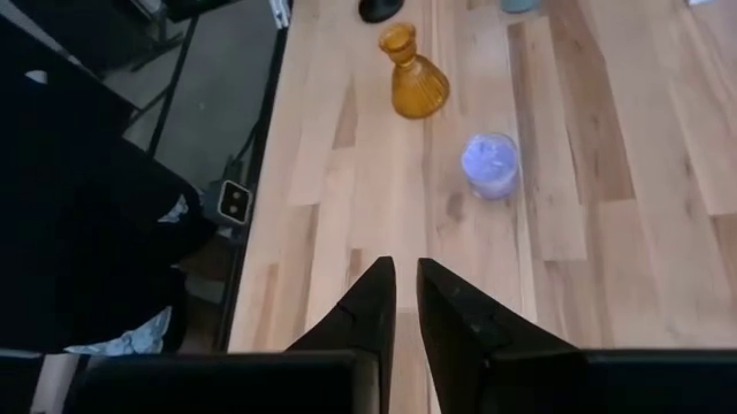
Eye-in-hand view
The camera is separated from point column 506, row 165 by 0.33 meters.
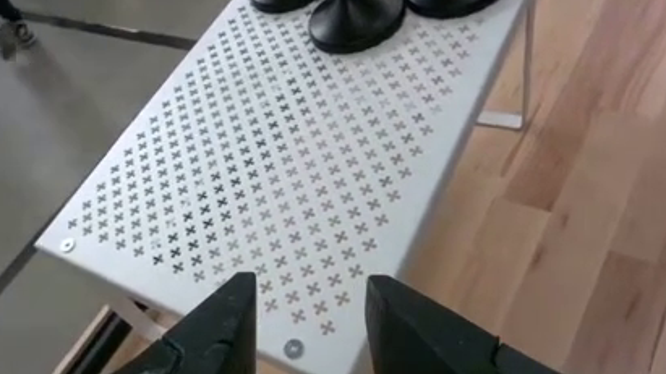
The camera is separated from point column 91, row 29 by 2.61 meters.
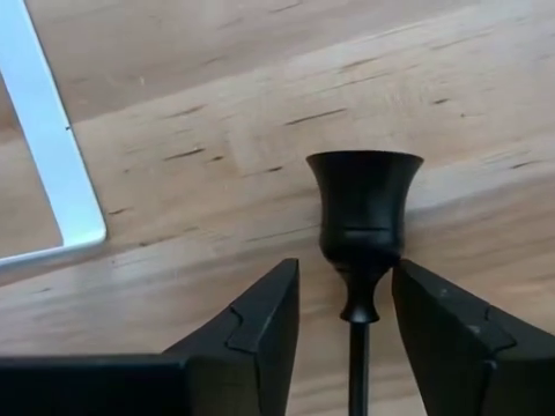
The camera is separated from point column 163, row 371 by 0.04 meters.
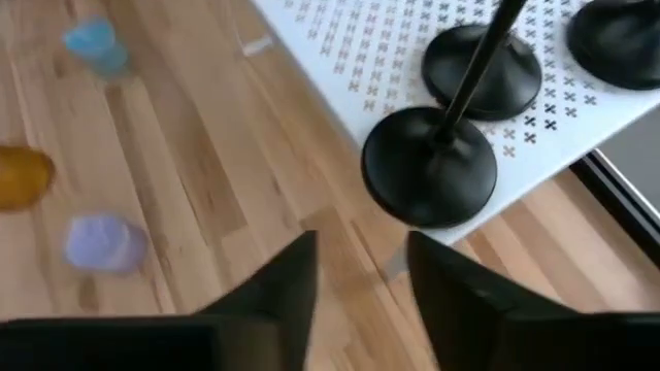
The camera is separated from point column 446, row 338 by 0.08 meters.
